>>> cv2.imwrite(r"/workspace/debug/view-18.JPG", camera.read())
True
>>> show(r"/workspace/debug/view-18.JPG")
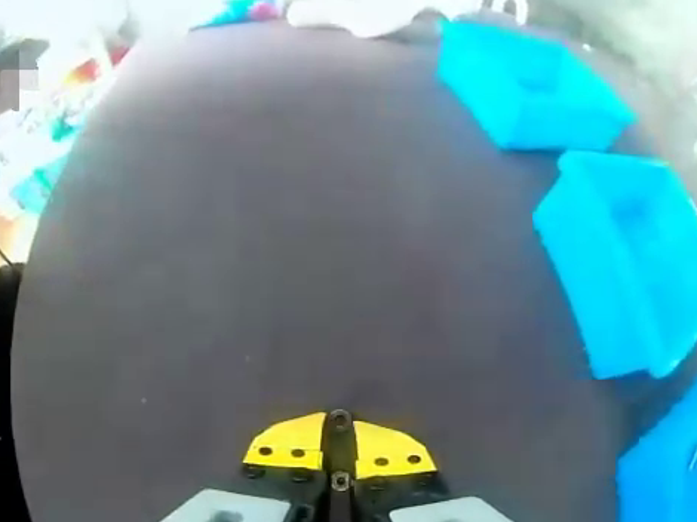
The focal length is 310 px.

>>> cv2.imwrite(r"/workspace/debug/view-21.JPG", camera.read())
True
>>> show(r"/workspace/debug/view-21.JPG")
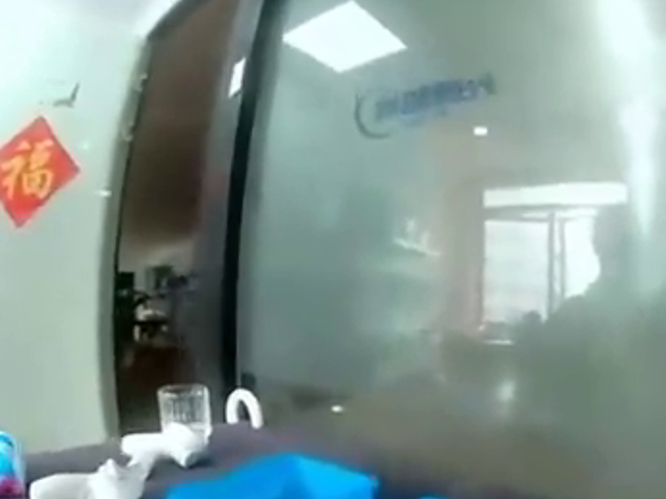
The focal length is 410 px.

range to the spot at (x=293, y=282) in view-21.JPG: 727 mm.
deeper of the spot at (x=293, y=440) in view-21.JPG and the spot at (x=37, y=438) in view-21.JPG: The spot at (x=37, y=438) in view-21.JPG.
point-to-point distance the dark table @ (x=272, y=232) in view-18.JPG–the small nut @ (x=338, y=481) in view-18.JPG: 120 mm.
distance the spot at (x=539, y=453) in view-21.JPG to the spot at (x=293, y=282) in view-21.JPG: 492 mm.
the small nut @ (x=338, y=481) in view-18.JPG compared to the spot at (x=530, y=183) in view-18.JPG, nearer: The small nut @ (x=338, y=481) in view-18.JPG.
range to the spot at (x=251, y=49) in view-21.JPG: 888 mm.
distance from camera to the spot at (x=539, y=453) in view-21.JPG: 395 mm.
